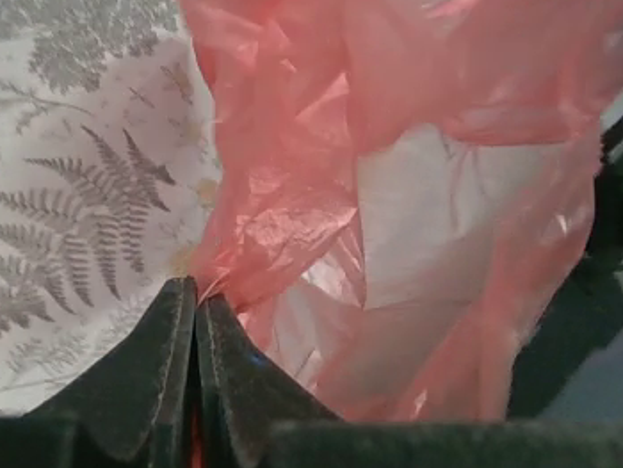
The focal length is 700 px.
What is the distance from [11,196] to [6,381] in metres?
0.108

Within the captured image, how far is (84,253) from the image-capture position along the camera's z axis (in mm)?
413

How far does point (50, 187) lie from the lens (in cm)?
40.7

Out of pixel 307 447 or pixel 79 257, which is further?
pixel 79 257

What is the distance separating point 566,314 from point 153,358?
604mm

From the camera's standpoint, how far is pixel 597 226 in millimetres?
689

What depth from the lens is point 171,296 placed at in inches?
5.06

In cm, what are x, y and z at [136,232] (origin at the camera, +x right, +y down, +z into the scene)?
(-11.2, -0.1, 43.4)

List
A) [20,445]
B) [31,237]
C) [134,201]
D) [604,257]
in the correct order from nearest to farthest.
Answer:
[20,445] < [31,237] < [134,201] < [604,257]

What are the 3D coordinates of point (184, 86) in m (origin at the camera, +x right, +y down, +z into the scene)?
(-0.088, -0.102, 0.472)

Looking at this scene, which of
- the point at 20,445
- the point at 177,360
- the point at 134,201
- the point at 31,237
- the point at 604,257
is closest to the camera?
the point at 20,445

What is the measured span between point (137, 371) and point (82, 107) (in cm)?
37.2

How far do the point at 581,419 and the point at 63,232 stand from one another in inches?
18.30

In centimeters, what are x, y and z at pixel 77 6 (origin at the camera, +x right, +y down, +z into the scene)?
(-15.3, -15.0, 43.8)

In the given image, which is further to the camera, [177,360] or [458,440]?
[177,360]

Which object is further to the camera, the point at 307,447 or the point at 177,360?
the point at 177,360

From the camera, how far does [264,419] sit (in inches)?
3.12

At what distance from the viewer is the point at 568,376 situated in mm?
634

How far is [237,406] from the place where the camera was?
0.082 meters

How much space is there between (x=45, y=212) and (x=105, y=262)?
0.048 meters

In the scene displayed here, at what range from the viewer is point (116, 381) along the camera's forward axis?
0.087m

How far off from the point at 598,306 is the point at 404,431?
0.689 metres

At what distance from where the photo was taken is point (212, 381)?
0.090 meters
